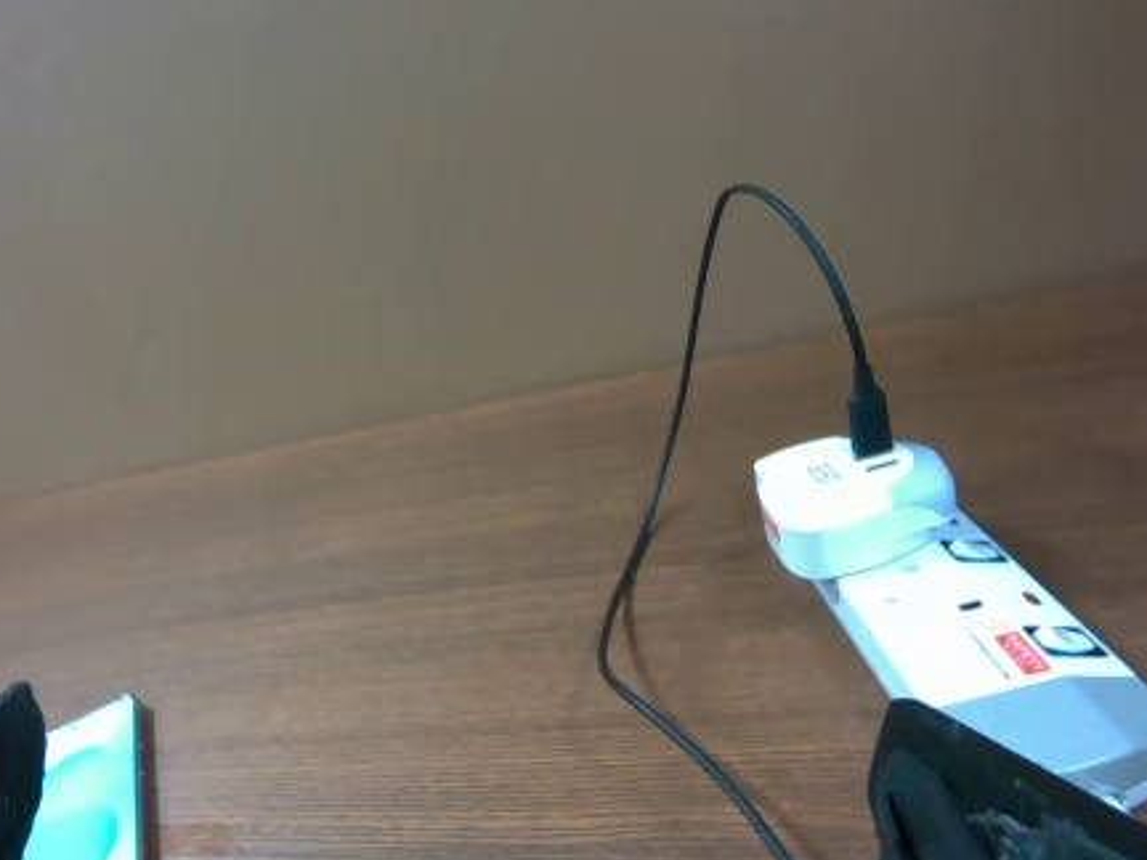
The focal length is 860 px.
Measure the width of the white plug located at (853, 513) from the image. Use inches. Answer in JSON.
Answer: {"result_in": 2.7}
